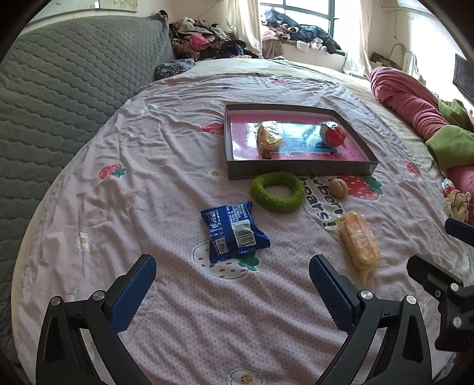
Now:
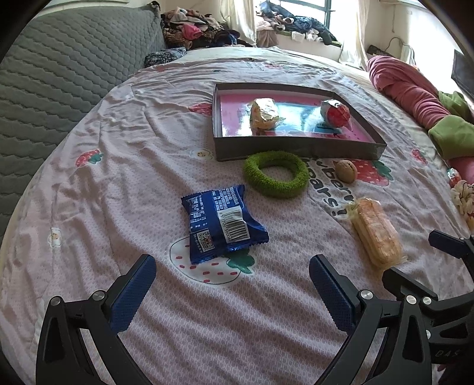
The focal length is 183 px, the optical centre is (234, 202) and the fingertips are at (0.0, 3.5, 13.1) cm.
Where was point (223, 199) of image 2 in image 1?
[235, 213]
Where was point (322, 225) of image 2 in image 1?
[314, 235]
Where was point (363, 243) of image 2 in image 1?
[348, 249]
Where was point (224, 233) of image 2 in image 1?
[236, 240]
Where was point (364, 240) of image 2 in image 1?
[349, 246]
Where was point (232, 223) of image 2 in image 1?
[242, 232]
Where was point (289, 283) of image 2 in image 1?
[285, 279]
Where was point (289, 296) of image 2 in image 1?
[285, 288]
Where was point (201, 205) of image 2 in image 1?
[218, 218]
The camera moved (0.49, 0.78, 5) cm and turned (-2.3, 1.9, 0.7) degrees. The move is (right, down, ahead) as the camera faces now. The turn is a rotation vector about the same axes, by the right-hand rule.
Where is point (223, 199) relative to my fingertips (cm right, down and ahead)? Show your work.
Match in image 1: (235, 213)
Lens distortion: small
Without the rotation = (235, 213) rotated by (2.3, -1.9, -0.7) degrees = (229, 206)
Disparity in y = 206 − 199 = 7 px, too small to triangulate
Estimated depth ≈ 17.5 cm
Right of the camera = (x − centre x) × depth / focal length = (223 − 234) × 17.5 / 183 = -1.1 cm
Down from the camera = (y − centre y) × depth / focal length = (199 − 202) × 17.5 / 183 = -0.3 cm
From the fingertips = (right, down, depth) − fingertips = (-1.1, -0.3, 17.5) − (0.0, 3.5, 13.1) = (-1.1, -3.8, 4.4) cm
Would closing now pinch that exact spot? no
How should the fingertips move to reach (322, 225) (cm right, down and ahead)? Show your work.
Match in image 1: (314, 235)
Lens distortion: small
Without the rotation = (314, 235) rotated by (2.3, -1.9, -0.7) degrees = (307, 226)
Disparity in x = 307 − 322 = -15 px
Pixels from centre = 307 − 234 = 73 px
Depth = (focal length × move right − pixels from centre × move ahead) / disparity = (183 × 0.49 − 73 × 5) / (-15) = (89.67 − 365) / (-15) = -275.33 / (-15) = 18.4 cm
Right of the camera ≈ 9.8 cm
Down from the camera ≈ 2.5 cm
From the fingertips = (right, down, depth) − fingertips = (9.8, 2.5, 18.4) − (0.0, 3.5, 13.1) = (9.8, -1.0, 5.3) cm
Would closing now pinch that exact spot? no
